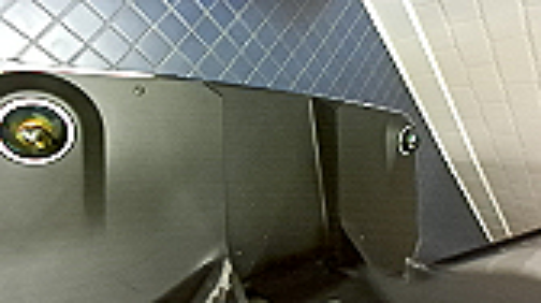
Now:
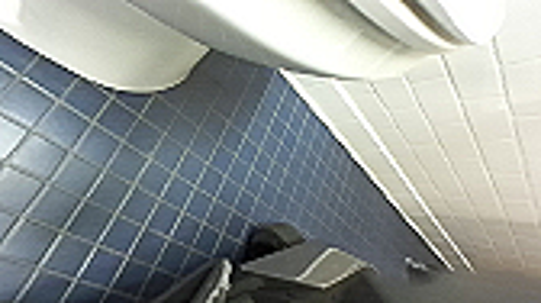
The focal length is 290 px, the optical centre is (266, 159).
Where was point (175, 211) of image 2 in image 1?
[250, 68]
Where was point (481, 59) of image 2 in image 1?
out of view
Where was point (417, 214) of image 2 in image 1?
[460, 159]
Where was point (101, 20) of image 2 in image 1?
out of view
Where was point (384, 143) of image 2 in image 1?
[440, 68]
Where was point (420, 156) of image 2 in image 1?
[474, 84]
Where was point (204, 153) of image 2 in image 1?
[278, 30]
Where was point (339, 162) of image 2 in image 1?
[392, 85]
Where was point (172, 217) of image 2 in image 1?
[247, 72]
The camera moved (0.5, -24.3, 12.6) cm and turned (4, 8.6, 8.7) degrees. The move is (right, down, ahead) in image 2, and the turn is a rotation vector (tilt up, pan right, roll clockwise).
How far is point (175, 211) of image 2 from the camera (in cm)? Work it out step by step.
Match in image 1: (250, 68)
Lens distortion: small
With the camera's turn undone = (250, 68) rotated by (-4, -8.6, -8.7) degrees = (194, 95)
Disparity in y = 95 − 211 = -116 px
Pixels from centre = 95 − 159 = -64 px
Depth = (focal length × move down − pixels from centre × move ahead) ÷ disparity = (290 × (-24.3) − (-64) × 12.6) ÷ (-116) = (-7047 − (-806.4)) ÷ (-116) = -6240.6 ÷ (-116) = 53.8 cm
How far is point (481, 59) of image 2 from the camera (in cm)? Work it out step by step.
Match in image 1: out of view, so can't triangulate
Depth by eye ≈ 55.1 cm
